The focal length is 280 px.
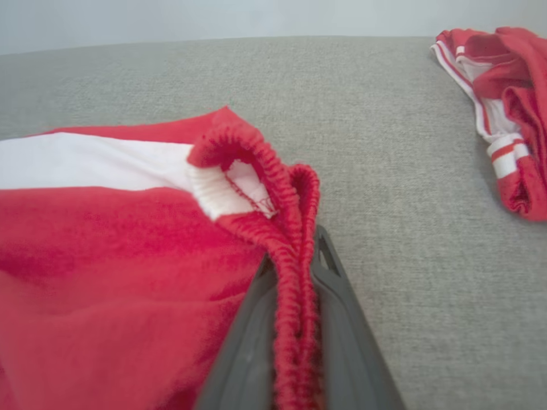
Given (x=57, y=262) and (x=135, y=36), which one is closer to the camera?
(x=57, y=262)

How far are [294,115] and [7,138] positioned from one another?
0.190 metres

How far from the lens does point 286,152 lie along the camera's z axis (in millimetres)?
163

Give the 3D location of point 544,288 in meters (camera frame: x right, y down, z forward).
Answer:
(0.115, 0.035, 0.099)

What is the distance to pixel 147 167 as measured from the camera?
149 mm

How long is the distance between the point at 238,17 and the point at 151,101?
312 millimetres

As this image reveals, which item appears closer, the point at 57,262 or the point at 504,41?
the point at 57,262

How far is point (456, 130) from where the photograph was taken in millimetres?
162

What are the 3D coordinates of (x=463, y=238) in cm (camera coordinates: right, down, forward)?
(8.8, 1.5, 11.7)

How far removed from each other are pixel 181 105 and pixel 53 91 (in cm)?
11.9

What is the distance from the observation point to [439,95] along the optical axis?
0.612 ft

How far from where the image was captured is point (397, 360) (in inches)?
3.67

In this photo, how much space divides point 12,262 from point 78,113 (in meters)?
0.125

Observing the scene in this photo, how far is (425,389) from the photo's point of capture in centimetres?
8.7

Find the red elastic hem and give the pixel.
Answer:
[292,250]

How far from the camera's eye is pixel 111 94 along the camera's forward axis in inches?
8.92

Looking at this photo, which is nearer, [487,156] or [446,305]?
[446,305]

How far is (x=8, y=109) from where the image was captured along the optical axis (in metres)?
0.232
